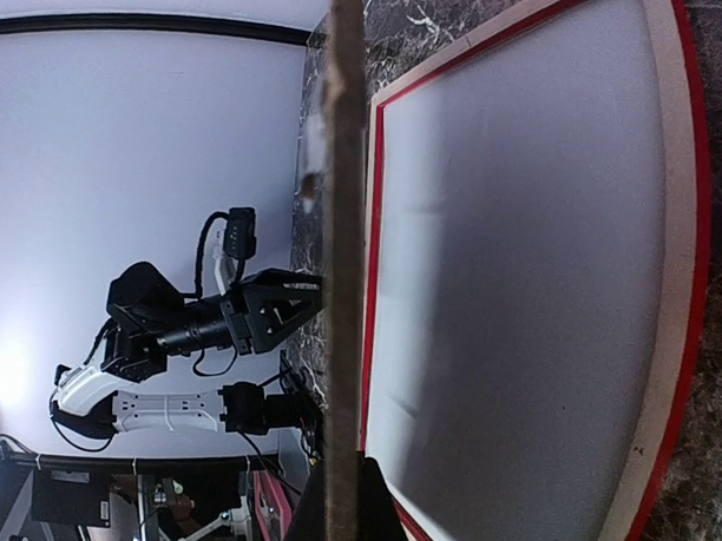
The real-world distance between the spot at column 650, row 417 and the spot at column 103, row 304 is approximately 89.1 cm.
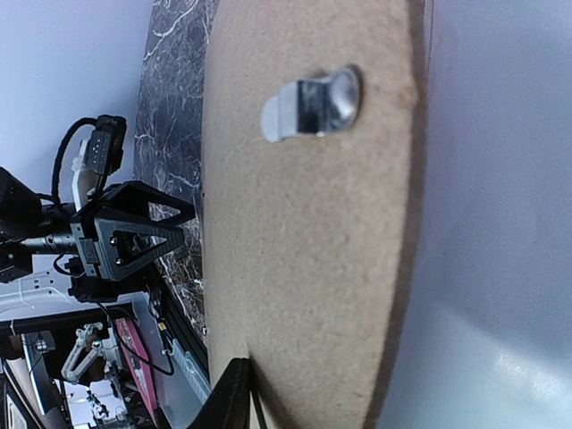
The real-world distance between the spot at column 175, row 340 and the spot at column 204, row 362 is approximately 11.1 cm.
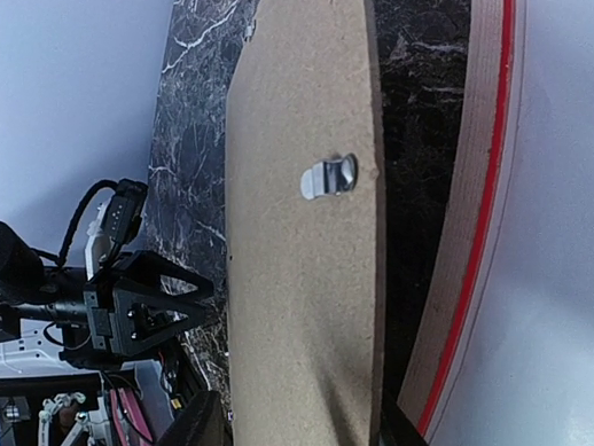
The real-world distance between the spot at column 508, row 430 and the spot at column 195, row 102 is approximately 44.1 cm.
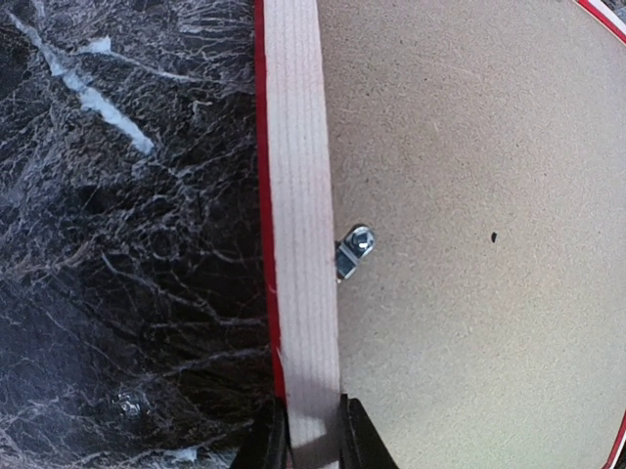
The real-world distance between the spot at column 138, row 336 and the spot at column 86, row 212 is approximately 4.0 cm.
